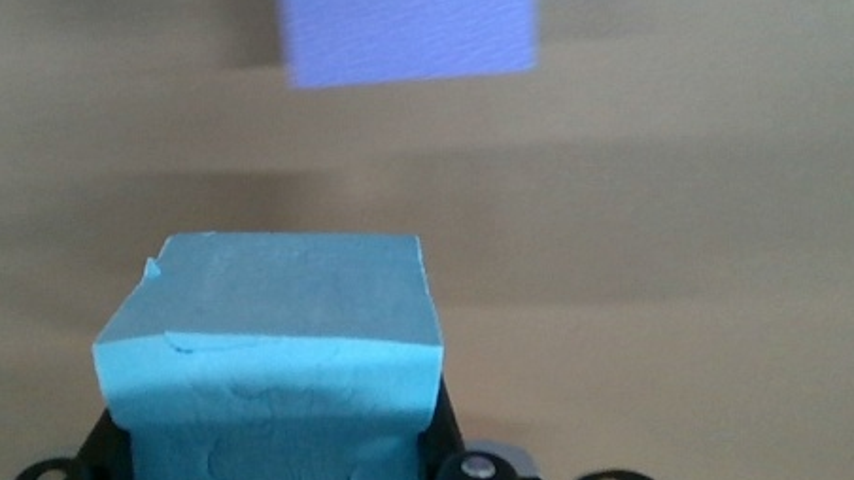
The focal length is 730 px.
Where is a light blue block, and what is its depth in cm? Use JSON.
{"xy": [267, 365], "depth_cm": 13.4}
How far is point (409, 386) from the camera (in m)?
0.13
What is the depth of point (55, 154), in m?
0.24
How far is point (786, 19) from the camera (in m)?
0.22
